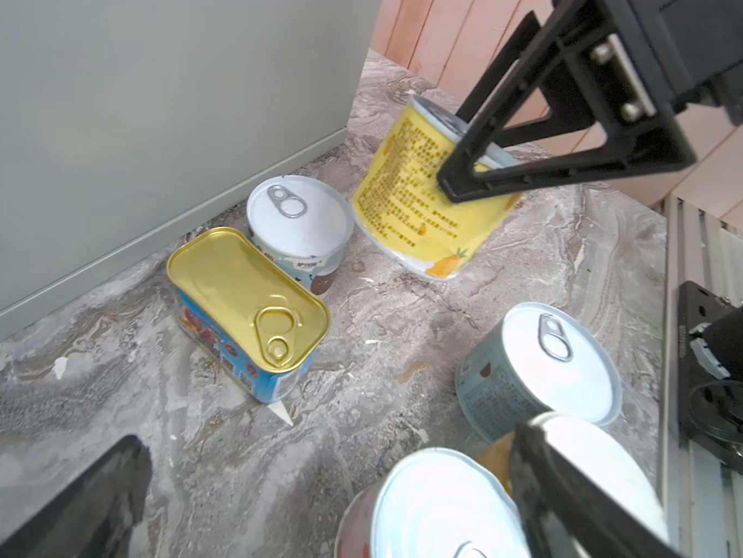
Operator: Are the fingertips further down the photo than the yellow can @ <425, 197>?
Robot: Yes.
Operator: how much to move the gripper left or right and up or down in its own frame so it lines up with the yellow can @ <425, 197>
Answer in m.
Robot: Go 0.048 m to the right and 0.027 m up.
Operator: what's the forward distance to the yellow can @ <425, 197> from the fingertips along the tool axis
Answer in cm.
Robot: About 9.8 cm along the axis.
